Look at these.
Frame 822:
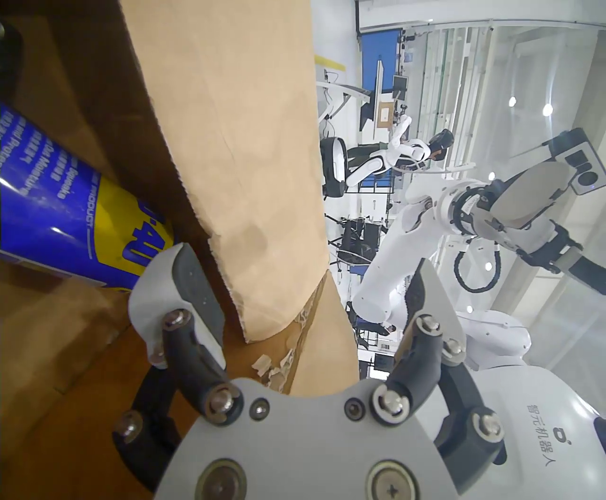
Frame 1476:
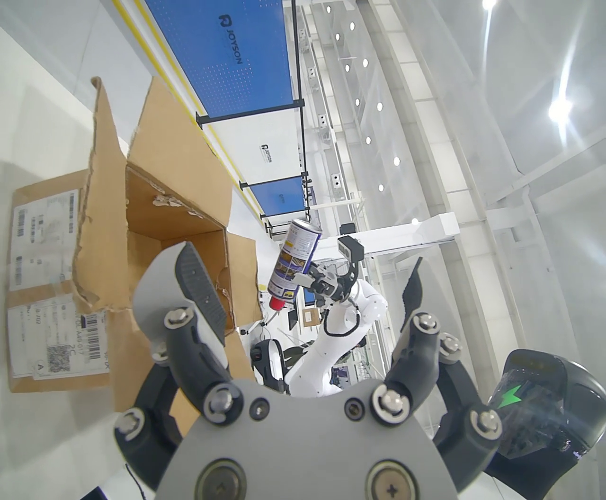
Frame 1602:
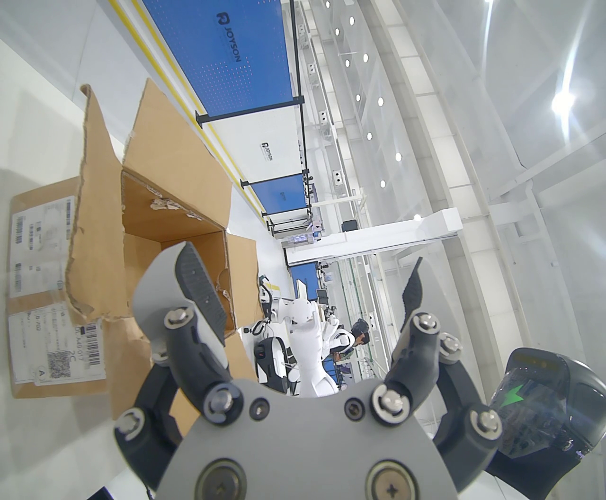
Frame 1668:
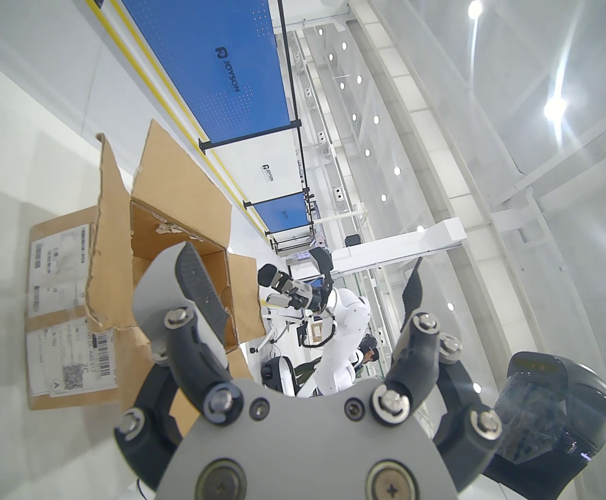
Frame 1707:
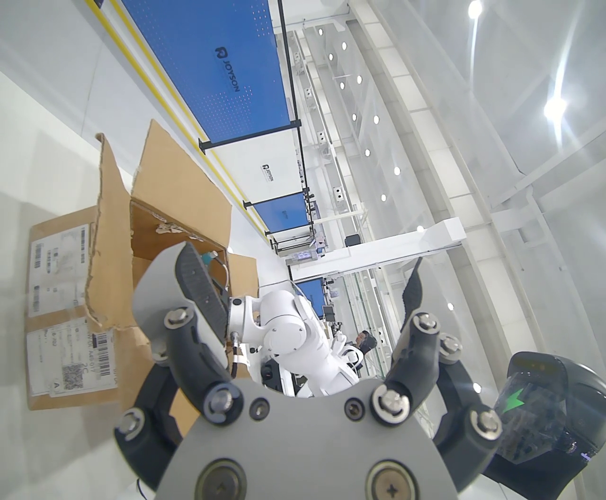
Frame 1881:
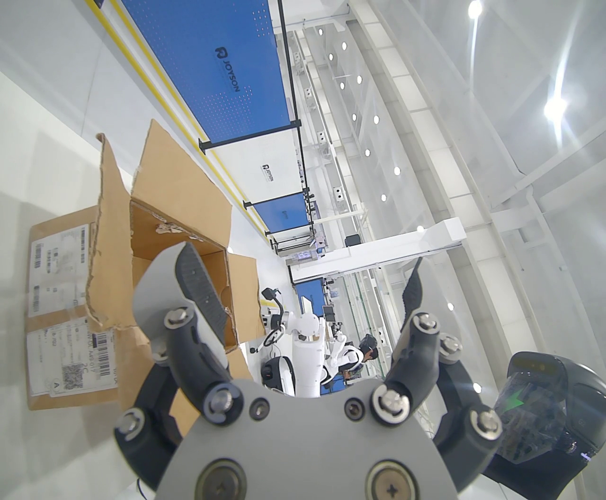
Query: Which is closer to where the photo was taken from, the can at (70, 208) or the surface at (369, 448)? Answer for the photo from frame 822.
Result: surface at (369, 448)
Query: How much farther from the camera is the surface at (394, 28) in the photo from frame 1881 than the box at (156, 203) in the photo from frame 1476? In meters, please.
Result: 5.060
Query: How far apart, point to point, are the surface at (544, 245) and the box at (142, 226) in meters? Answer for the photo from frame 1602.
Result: 5.626
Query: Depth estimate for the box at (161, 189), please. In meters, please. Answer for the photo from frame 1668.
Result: 0.323
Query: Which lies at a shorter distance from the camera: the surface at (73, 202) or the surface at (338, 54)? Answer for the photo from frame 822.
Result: surface at (73, 202)
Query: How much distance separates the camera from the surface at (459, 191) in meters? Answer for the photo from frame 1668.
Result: 4.679
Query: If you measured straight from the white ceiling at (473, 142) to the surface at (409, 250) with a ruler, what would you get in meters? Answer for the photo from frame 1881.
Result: 2.597
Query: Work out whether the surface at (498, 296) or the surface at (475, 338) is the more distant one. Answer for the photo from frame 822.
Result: surface at (498, 296)
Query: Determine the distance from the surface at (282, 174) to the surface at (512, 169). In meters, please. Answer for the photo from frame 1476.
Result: 4.158
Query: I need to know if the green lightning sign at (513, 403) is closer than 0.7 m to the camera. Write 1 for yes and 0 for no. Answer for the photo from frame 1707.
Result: 1
